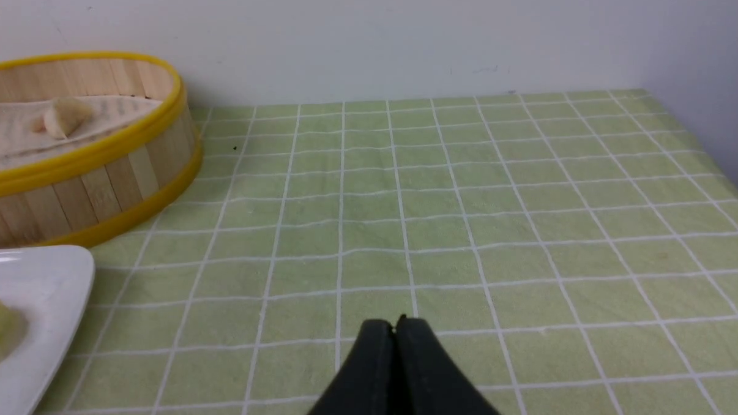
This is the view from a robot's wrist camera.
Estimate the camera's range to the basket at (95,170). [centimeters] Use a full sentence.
Along the camera's viewing axis, the basket at (95,170) is 39.7 cm out.
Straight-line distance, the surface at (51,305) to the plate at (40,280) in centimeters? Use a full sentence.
Measured in 3D, the distance from the surface at (51,305) to the plate at (40,280) is 3.0 cm.
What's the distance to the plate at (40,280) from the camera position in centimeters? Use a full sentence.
From the lens, the plate at (40,280) is about 36.8 cm away.
